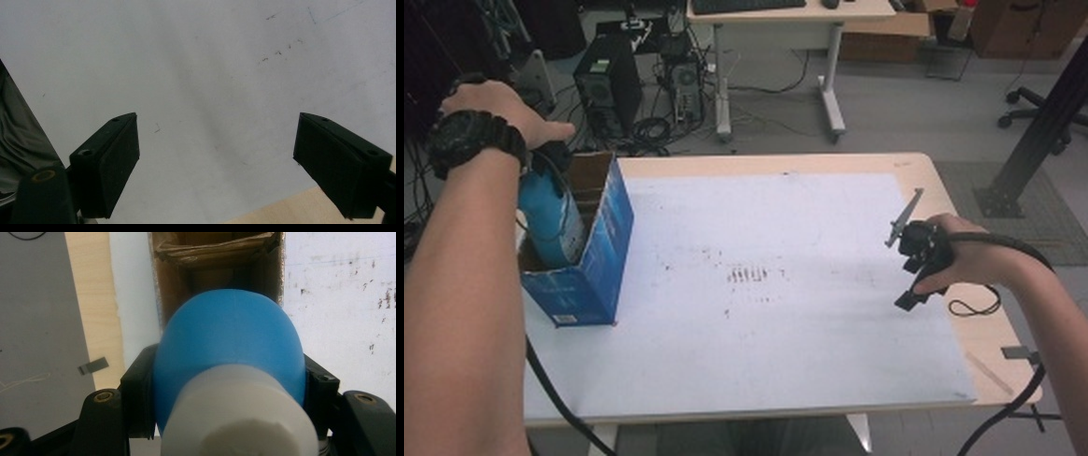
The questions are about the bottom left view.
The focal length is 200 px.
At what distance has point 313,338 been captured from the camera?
32.6 centimetres

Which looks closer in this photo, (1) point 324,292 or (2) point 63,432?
(2) point 63,432

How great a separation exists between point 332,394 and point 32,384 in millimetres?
1489

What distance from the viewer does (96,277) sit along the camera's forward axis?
1.159 feet

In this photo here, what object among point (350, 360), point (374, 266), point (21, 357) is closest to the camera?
point (374, 266)

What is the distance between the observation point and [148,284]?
0.337 m

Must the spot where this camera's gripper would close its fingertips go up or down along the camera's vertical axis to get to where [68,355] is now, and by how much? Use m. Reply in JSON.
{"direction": "down", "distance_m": 0.055}

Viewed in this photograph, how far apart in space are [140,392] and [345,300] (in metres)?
0.352

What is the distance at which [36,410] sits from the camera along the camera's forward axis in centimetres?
119.0

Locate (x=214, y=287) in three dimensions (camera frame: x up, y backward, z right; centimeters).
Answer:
(8.9, -32.0, 2.5)

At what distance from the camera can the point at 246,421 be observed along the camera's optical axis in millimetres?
48

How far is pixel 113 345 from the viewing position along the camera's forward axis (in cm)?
38.1

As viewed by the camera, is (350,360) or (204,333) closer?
(204,333)

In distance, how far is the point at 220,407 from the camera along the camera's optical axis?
52 mm

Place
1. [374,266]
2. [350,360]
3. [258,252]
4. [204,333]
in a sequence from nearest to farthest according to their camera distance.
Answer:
1. [204,333]
2. [258,252]
3. [374,266]
4. [350,360]

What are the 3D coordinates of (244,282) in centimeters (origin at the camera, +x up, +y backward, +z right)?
(9.6, -31.2, 7.1)

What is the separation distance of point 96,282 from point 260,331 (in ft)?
1.182

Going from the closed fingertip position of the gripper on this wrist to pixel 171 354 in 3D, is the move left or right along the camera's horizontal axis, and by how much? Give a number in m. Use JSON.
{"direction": "left", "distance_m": 0.020}

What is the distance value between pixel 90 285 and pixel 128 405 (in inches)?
13.84

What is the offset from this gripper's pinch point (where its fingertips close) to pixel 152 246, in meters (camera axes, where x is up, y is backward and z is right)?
(0.087, -0.050, -0.047)

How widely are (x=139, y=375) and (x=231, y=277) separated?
273 mm

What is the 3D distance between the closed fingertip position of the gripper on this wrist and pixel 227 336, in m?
0.041

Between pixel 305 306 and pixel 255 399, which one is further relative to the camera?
pixel 305 306

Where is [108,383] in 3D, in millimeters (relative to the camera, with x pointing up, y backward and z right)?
(-79, -402, -178)

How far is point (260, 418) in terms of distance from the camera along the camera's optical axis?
49 millimetres

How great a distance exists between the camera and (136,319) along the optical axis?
1.156 ft

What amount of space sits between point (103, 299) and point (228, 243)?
27.4cm
